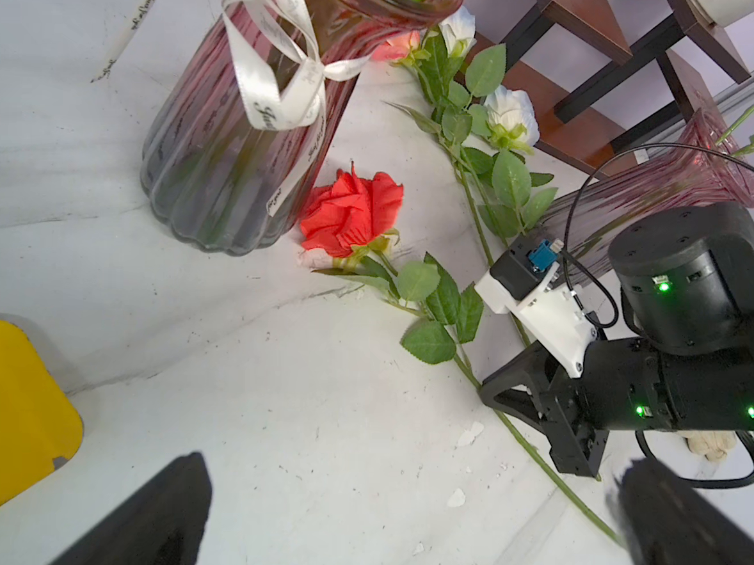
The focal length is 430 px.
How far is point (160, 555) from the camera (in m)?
0.08
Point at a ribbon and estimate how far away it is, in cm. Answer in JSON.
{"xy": [301, 108], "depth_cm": 15.2}
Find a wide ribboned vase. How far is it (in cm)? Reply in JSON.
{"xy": [216, 167], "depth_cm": 23.2}
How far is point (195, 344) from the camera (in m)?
0.27
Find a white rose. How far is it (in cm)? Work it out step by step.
Pixel: (510, 108)
Edge pixels: (487, 122), (534, 112)
Apparent span = √((534 − 487)² + (122 − 112)²) = 48 px
Actual span ≈ 6.1 cm
Distance = focal length × actual span / apparent span = 430 × 6.1 / 48 = 54.6 cm
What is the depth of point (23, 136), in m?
0.26
